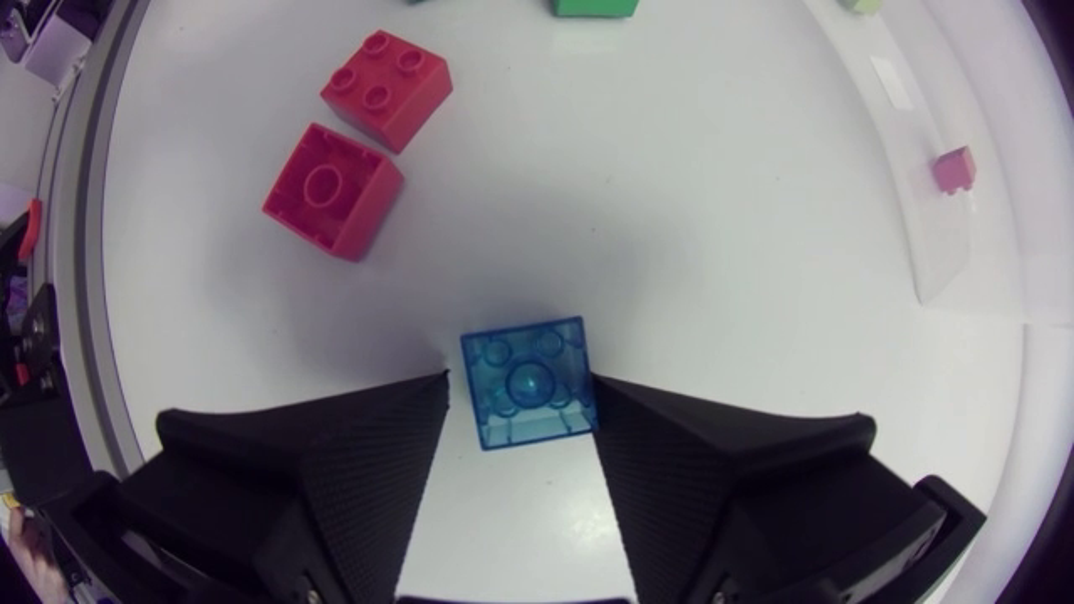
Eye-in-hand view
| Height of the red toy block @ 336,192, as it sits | 0.024 m |
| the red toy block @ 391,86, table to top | 0.023 m |
